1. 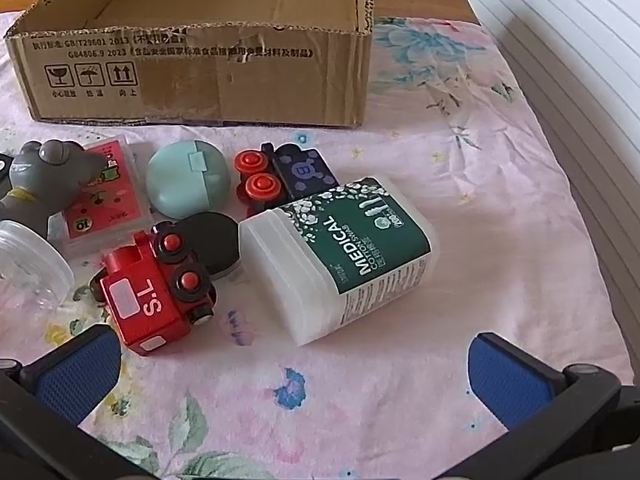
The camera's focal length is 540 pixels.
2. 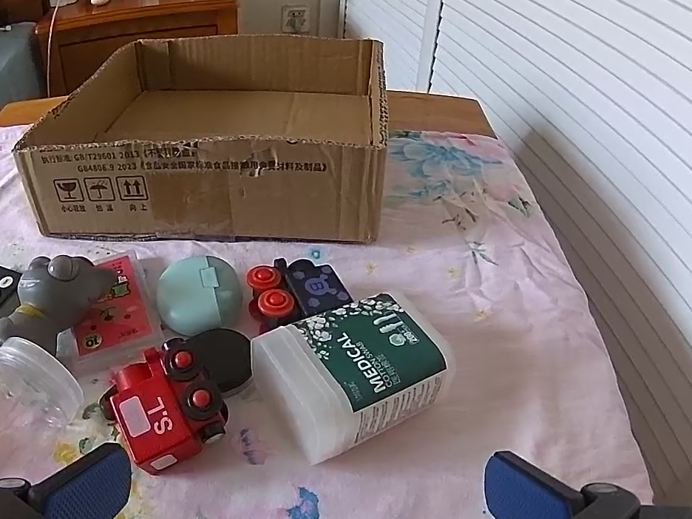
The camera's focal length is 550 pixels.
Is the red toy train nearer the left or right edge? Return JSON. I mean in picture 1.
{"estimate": "left"}

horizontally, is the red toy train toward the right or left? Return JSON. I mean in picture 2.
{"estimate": "left"}

